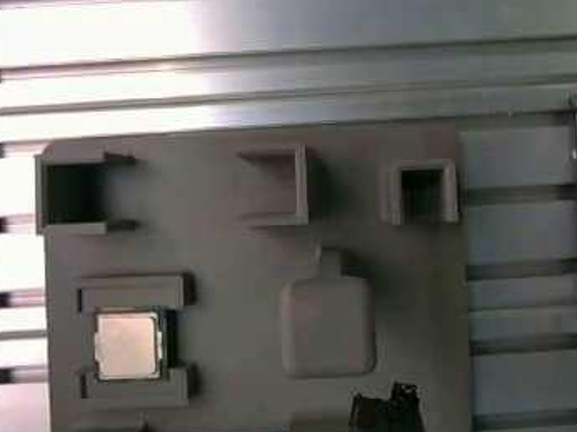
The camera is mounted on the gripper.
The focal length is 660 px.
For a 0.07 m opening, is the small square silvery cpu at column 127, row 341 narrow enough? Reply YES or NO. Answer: YES
